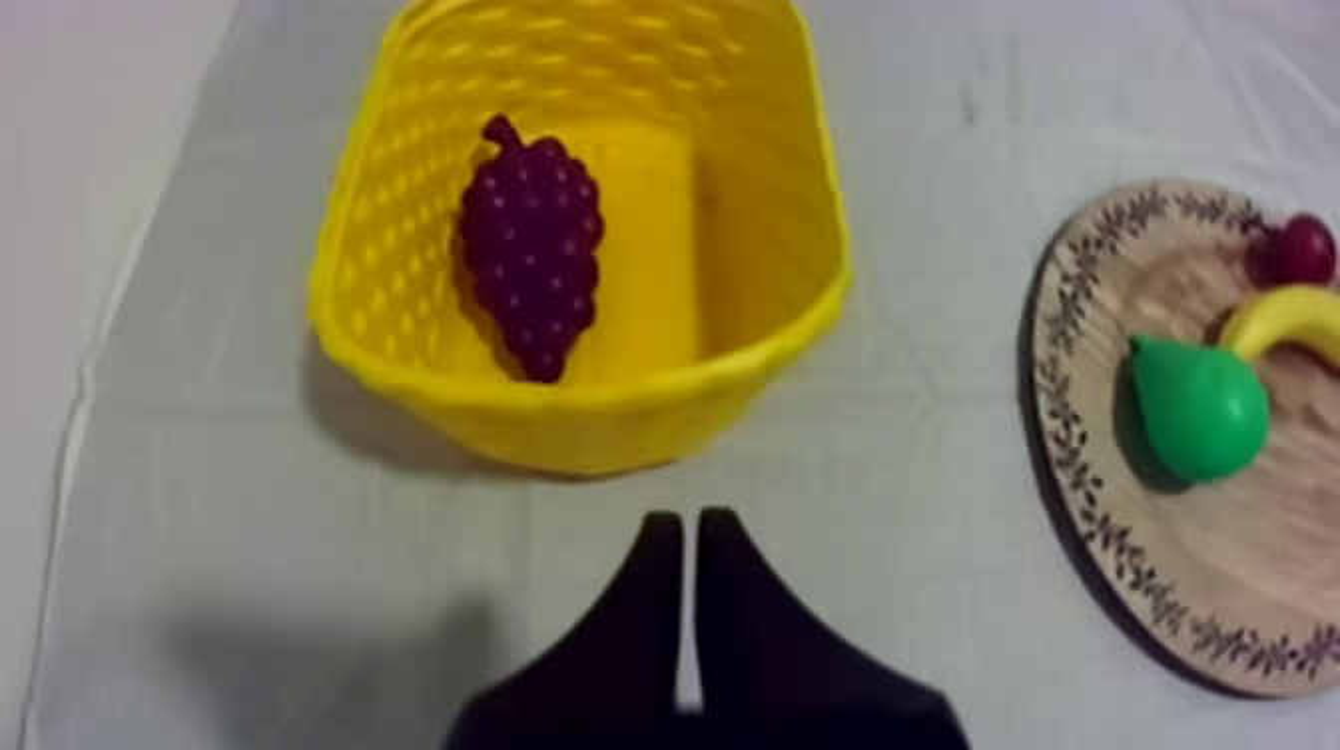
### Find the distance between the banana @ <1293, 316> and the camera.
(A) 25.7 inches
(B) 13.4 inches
B

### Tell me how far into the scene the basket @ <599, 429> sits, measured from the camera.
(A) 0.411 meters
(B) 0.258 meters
B

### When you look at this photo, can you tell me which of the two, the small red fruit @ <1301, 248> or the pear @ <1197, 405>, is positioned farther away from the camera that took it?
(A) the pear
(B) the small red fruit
B

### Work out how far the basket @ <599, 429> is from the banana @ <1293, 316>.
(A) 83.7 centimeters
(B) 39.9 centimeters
B

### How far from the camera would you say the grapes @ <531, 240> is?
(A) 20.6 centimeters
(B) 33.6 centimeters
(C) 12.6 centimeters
B

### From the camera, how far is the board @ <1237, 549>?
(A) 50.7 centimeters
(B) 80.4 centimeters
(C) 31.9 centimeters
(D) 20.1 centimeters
C

